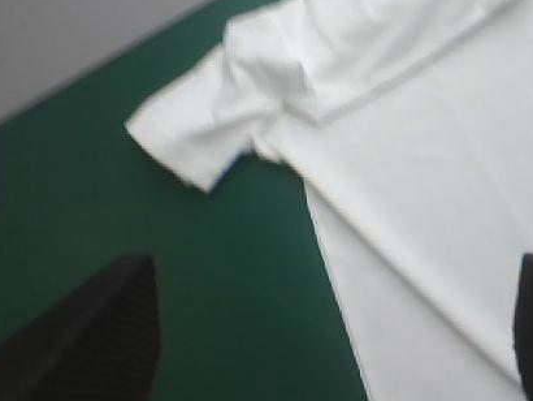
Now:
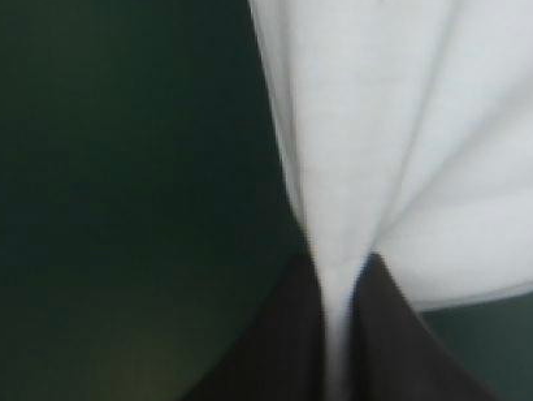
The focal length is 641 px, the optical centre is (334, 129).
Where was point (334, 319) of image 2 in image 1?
moved
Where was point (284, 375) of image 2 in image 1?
on the gripper
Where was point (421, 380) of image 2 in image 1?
on the gripper
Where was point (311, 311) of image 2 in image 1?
on the gripper
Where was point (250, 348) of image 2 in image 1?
on the gripper
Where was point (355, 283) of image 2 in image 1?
on the gripper
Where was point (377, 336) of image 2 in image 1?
on the gripper
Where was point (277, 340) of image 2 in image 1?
on the gripper
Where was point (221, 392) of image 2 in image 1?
on the gripper
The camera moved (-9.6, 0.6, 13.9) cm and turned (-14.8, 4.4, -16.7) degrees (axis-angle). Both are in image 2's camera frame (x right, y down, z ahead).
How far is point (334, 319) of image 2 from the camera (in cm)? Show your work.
In image 1: it moved, so can't triangulate
Depth ≈ 10.8 cm
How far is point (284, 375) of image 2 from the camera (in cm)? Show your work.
In image 1: it moves with the camera, so can't triangulate
Depth ≈ 7.7 cm
